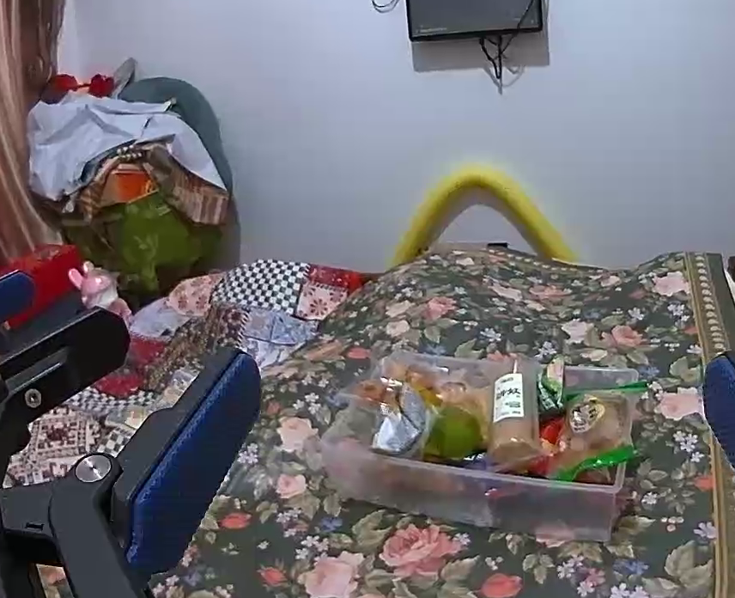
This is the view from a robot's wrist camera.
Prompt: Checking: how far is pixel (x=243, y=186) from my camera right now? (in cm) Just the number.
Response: 188.0

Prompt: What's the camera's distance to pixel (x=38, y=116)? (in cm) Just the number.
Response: 158.1

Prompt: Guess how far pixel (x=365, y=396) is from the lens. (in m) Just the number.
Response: 0.479

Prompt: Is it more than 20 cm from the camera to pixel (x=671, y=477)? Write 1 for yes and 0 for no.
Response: 1

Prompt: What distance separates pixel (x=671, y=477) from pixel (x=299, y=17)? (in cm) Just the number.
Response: 163.6

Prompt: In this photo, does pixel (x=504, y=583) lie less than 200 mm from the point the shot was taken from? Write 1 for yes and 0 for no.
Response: 0

